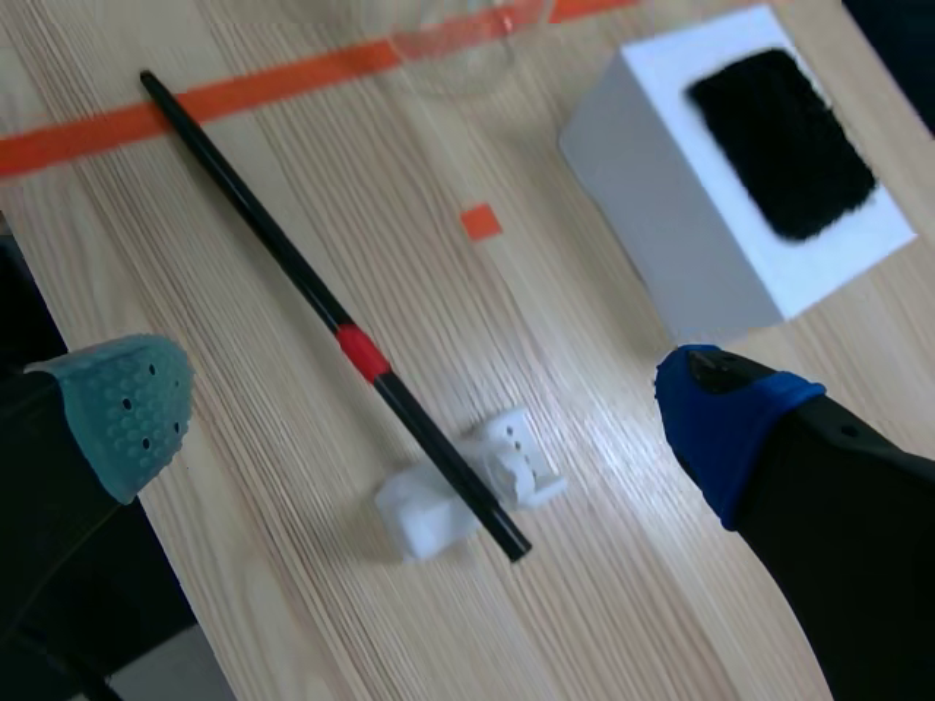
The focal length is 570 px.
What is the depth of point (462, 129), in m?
0.332
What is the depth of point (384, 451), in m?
0.275
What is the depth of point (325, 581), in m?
0.254
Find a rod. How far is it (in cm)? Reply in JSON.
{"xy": [355, 342], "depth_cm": 25.3}
